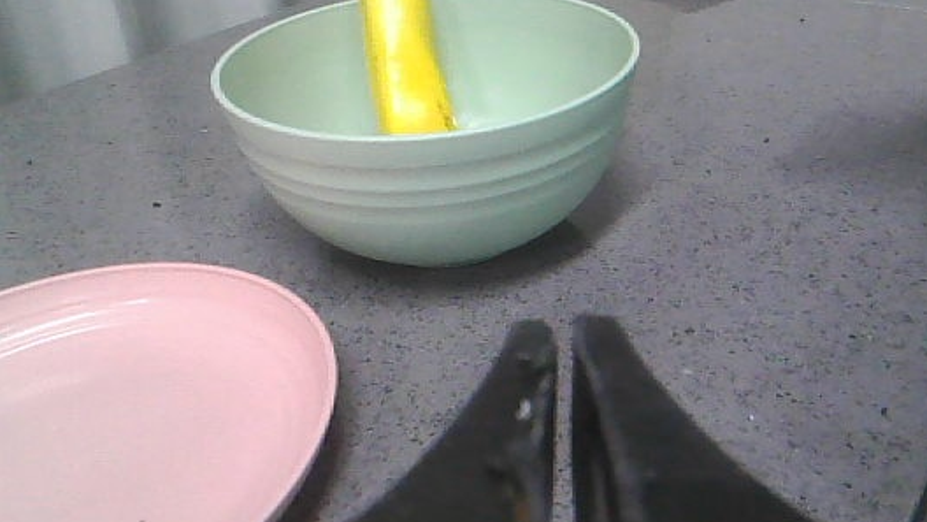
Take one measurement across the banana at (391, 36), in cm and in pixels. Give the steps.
True span ~ 3.6 cm
Opposite edges: (365, 42), (432, 27)
Span in pixels = sqrt((432 - 365)**2 + (42 - 27)**2) = 69 px
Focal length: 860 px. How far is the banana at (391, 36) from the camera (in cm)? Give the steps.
Depth = focal length * true span / span in pixels = 860 * 3.6 / 69 = 44.9 cm
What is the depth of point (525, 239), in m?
0.39
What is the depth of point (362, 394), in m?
0.34
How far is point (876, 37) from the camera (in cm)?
65.8
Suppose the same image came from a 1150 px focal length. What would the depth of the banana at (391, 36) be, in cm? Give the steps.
Depth = focal length * true span / span in pixels = 1150 * 3.6 / 69 = 60.0 cm
